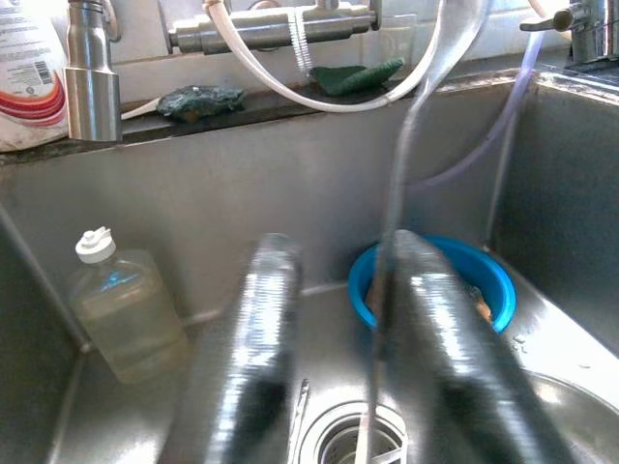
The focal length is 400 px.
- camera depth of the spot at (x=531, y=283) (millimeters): 431
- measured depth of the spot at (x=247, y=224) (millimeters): 387
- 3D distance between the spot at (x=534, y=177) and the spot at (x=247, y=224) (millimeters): 302
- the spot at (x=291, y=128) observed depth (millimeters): 351
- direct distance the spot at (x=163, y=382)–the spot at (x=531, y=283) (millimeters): 408
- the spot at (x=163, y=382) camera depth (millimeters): 371
